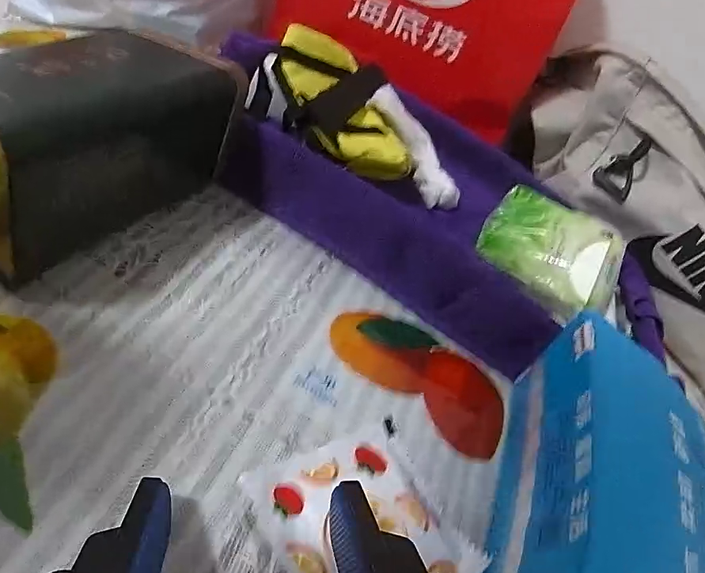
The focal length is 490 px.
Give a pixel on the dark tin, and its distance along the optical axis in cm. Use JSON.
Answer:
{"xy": [77, 140], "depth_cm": 12.7}

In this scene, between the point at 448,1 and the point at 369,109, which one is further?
the point at 448,1

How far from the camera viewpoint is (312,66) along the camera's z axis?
266 millimetres

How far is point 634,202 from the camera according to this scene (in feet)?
1.13

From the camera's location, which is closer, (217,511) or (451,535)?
(217,511)

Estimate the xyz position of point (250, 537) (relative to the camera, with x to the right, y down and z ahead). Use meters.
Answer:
(-0.026, 0.067, 0.115)

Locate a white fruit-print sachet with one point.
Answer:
(322, 488)

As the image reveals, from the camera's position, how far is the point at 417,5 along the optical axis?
0.35m

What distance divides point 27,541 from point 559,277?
0.25m

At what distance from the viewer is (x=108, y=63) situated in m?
0.15

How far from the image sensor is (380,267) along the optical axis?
0.22 metres

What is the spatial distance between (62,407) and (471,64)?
383mm

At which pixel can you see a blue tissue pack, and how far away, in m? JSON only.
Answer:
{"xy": [607, 488], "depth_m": 0.111}

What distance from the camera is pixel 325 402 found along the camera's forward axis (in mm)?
163

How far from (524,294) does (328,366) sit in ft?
0.30

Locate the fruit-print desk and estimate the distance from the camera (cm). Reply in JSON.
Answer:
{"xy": [164, 338], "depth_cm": 15.3}

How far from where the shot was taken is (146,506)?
91 mm

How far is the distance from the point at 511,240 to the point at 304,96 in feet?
0.43

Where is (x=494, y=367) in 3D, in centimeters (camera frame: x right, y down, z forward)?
(6.7, 3.5, 21.8)

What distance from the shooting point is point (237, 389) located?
0.494ft
